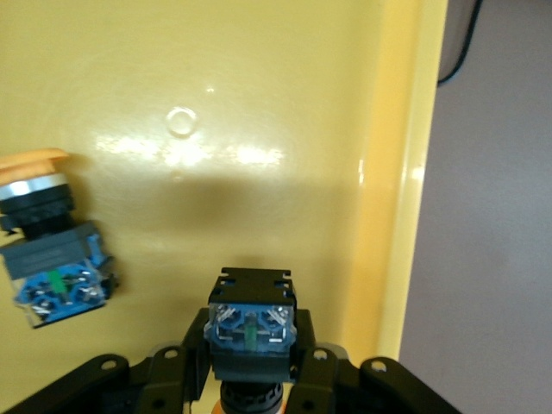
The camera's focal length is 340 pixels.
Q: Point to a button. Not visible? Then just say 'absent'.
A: (251, 331)
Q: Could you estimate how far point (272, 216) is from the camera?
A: Its depth is about 19.9 cm.
